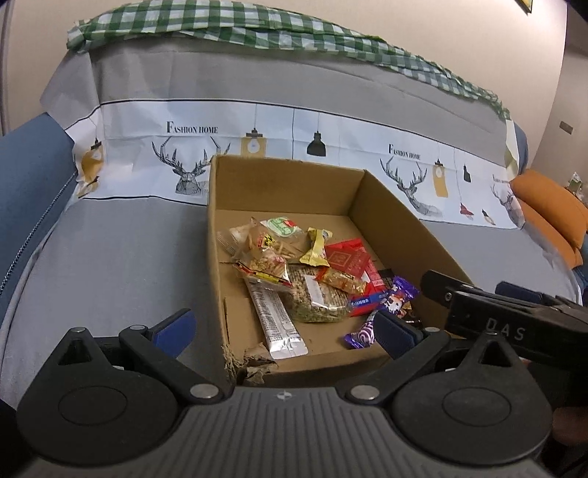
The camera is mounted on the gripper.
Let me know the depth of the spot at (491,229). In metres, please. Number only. 0.759
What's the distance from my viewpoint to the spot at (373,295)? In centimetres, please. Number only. 33.8
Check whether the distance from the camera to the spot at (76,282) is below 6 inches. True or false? False.
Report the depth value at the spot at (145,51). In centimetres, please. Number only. 45.7
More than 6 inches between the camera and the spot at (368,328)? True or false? True.
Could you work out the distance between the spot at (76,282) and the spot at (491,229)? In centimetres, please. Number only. 111.8
